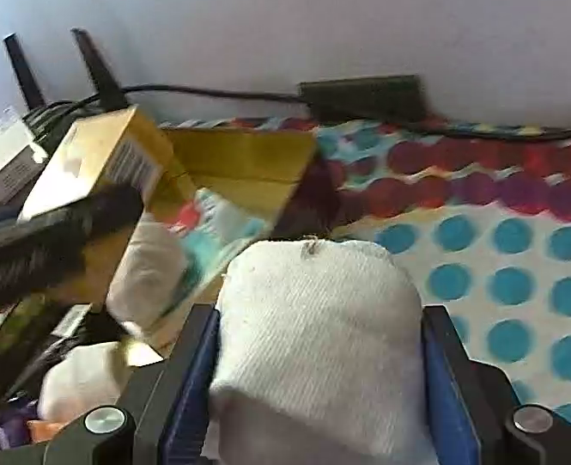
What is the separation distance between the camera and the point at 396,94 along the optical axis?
1.210ft

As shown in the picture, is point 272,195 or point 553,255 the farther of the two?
point 272,195

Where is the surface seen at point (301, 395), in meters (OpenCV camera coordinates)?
(0.003, 0.032, 0.099)

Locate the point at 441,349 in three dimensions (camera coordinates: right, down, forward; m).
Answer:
(0.030, 0.023, 0.097)

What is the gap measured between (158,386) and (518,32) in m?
0.307

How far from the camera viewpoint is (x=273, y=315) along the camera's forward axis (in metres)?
0.110

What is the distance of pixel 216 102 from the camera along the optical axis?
45.7cm

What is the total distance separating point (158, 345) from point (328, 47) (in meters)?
0.237

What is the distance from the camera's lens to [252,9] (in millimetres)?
367

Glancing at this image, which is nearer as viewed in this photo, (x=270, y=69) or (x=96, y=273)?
(x=96, y=273)

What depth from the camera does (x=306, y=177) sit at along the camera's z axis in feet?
0.965

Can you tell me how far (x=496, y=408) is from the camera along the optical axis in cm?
7.9

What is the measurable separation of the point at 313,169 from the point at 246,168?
83mm

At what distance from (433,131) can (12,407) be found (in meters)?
0.328

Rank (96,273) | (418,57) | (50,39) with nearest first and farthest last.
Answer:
1. (96,273)
2. (418,57)
3. (50,39)

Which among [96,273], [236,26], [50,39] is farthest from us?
[50,39]

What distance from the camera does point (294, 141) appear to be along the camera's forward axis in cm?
32.0

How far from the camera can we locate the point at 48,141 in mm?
451

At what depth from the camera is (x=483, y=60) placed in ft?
1.057

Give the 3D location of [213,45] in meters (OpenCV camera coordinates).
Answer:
(-0.060, -0.151, 0.410)

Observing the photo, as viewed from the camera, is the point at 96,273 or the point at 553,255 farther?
the point at 553,255

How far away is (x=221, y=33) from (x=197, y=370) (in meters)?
0.352

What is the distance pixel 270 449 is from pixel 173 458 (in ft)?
0.097
